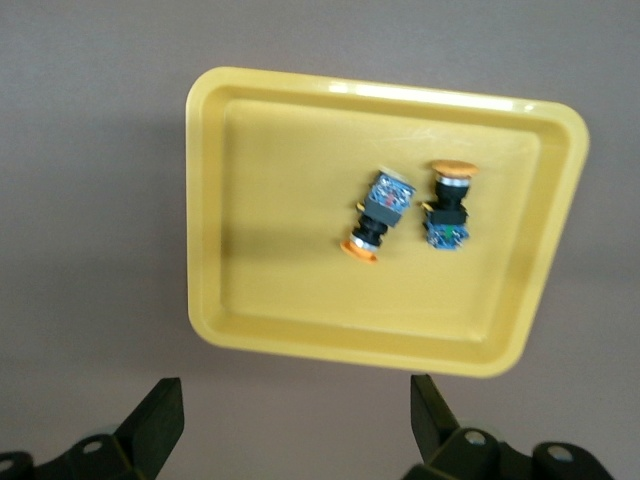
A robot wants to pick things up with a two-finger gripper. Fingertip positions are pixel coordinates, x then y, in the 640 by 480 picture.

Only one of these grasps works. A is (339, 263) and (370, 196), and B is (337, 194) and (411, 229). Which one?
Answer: B

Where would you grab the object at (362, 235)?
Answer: [[344, 200], [402, 227]]

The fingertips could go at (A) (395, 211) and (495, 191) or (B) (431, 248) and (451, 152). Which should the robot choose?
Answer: B

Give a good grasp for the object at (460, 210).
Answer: [[421, 244], [468, 154]]

